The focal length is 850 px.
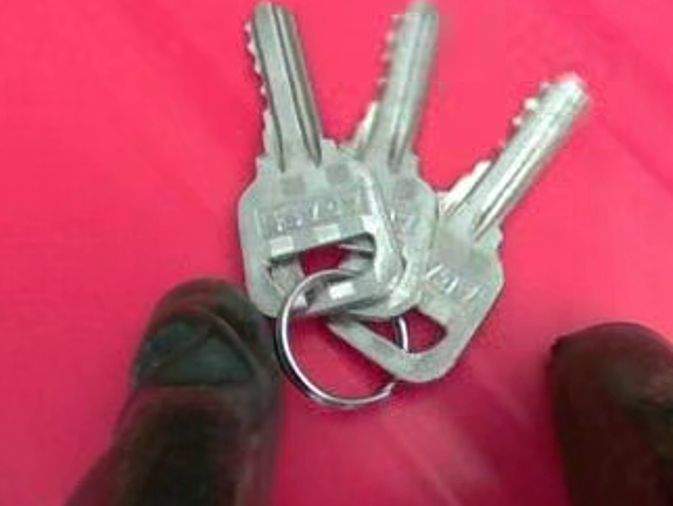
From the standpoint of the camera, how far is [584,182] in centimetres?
11.2

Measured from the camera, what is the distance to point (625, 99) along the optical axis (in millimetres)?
116

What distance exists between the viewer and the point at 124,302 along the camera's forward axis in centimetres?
10.9

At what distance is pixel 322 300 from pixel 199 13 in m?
0.05

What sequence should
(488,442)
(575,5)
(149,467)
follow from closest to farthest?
(149,467) → (488,442) → (575,5)

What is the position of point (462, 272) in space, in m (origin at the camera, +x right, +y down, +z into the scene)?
(0.016, 0.002, 0.104)

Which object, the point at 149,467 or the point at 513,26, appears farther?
the point at 513,26

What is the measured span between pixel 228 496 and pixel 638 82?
85 mm

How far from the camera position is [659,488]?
65 mm

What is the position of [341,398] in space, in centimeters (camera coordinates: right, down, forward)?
(0.1, 1.7, 10.0)

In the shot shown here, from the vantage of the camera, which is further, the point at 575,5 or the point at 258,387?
the point at 575,5

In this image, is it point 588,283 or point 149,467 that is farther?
point 588,283

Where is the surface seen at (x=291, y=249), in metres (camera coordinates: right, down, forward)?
(-0.005, 0.000, 0.103)

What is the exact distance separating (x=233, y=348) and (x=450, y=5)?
0.212ft

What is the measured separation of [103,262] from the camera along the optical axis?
111 millimetres

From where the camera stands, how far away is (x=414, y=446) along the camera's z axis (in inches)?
3.95

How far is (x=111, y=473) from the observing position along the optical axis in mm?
64

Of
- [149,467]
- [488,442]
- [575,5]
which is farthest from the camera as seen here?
[575,5]

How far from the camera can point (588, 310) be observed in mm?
106

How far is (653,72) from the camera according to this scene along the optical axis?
11.7 cm

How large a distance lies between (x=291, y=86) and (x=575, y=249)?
4.3 cm

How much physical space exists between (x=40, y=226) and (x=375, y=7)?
5.6 cm

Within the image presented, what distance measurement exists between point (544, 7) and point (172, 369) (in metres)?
0.08
